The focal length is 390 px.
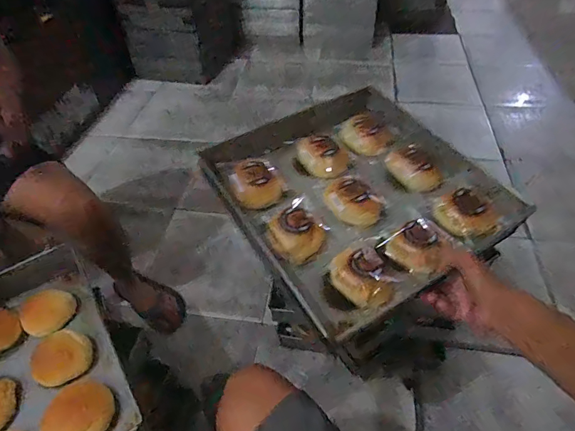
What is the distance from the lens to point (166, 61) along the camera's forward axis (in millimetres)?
2058

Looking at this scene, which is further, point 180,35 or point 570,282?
point 180,35

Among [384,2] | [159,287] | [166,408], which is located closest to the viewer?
[166,408]

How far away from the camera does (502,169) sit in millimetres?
1598

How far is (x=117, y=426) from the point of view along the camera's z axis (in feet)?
1.958

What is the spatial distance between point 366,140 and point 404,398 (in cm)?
61.7

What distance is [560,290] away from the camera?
1.299m

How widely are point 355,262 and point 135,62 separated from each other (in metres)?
1.913

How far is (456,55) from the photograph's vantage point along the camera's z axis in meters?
2.159

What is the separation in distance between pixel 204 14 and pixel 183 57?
0.808 feet

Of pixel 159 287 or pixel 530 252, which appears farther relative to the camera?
pixel 530 252

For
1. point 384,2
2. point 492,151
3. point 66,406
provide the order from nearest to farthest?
point 66,406 → point 492,151 → point 384,2

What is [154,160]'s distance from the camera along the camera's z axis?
61.97 inches

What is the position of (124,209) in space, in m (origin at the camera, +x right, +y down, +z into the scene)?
(-0.618, -0.023, 1.462)

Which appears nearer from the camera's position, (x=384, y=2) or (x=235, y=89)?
(x=235, y=89)

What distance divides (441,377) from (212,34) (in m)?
1.938

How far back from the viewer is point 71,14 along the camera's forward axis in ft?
5.762

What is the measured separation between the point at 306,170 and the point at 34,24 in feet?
5.158

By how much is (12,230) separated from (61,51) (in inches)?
46.85

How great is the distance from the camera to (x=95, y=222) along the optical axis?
0.992 m

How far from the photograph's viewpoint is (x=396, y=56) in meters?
2.348

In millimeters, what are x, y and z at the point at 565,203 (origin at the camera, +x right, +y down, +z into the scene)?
(962, -40, 1336)

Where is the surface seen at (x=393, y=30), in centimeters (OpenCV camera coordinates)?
(65.4, -114.0, 237.6)
